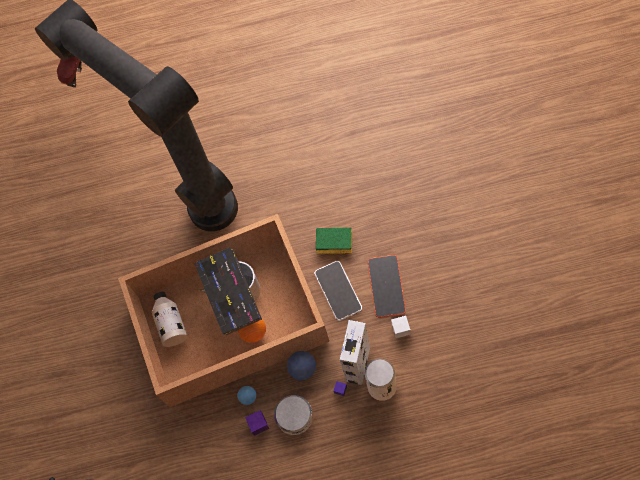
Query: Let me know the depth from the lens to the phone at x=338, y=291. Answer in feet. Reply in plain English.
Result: It's roughly 7.2 feet from the lens.
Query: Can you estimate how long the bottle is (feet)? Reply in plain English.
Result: It comes to about 0.4 feet.
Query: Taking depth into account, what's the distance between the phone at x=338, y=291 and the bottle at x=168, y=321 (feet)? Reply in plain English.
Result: That's roughly 1.3 feet.
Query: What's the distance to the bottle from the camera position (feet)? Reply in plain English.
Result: I'd estimate 7.1 feet.
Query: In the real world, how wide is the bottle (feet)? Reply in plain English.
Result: Something like 0.2 feet.
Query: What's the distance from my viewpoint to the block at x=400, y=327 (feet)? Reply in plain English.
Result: Its depth is about 7.0 feet.
